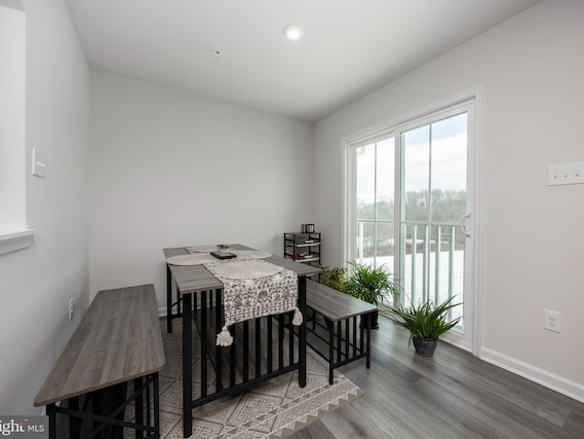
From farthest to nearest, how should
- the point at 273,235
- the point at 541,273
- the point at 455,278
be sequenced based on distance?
the point at 273,235 → the point at 455,278 → the point at 541,273

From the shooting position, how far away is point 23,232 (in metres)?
1.11

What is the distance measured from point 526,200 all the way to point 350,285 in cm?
156

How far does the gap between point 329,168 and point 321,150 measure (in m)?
0.35

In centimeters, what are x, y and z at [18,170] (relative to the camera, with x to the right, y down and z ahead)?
(-120, -22, 119)

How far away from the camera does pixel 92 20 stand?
192 cm

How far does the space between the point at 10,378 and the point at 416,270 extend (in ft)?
8.98

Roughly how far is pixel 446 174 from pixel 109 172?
128 inches

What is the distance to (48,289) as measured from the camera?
1.50m

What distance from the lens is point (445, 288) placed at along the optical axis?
220 cm

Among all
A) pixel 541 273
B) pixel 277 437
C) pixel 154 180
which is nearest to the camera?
pixel 277 437

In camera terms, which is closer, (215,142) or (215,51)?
(215,51)

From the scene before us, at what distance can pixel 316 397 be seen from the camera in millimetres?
1546

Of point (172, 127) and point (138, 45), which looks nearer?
point (138, 45)

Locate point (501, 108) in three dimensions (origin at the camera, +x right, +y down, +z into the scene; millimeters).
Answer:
(1528, -807, 1755)

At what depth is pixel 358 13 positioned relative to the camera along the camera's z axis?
172 centimetres

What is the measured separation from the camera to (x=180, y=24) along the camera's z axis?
1.90 m

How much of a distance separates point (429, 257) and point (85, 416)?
8.19 feet

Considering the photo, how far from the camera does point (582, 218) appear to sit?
1.41 metres

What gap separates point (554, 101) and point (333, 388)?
2313mm

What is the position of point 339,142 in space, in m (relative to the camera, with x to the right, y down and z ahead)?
(0.65, -1.04, 3.38)

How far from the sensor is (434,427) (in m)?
1.30

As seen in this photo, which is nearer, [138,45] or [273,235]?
[138,45]
